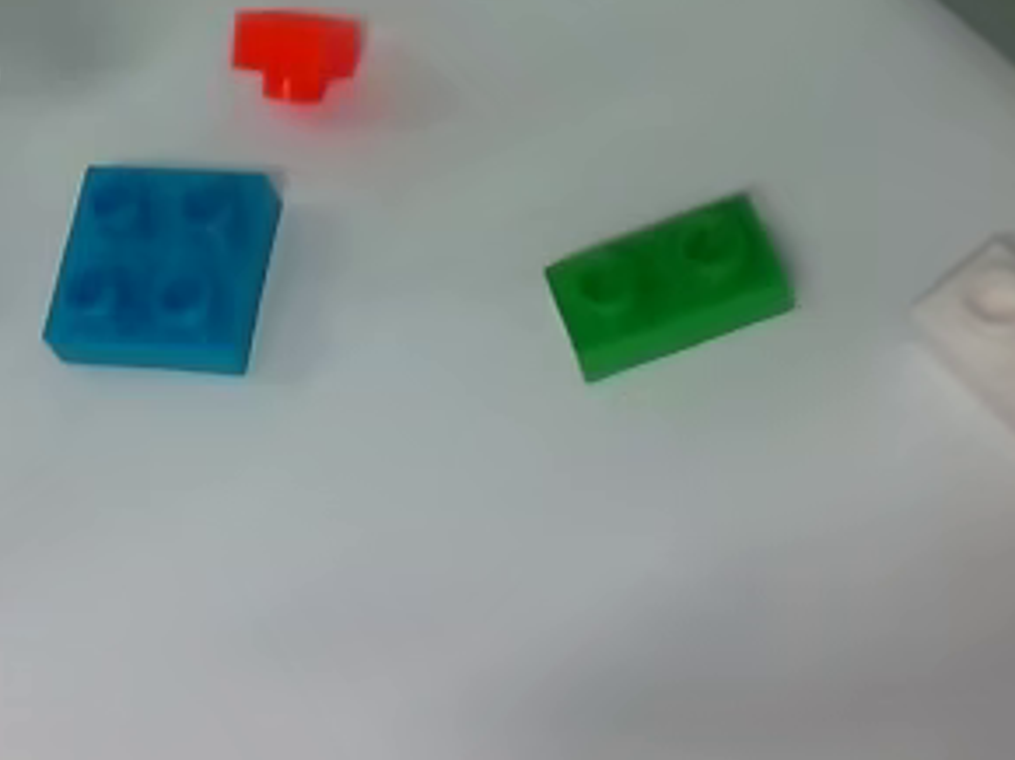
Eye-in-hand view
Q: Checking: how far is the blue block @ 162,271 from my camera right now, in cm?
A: ~32.4 centimetres.
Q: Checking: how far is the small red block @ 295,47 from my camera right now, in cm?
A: ~33.6 centimetres.
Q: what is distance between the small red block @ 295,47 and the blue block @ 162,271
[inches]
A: ~1.7 inches.
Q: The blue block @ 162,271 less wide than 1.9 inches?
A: Yes.
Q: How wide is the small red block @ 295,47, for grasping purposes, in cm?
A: ~1.4 centimetres.
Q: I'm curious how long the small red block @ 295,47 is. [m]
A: ~0.020 metres.
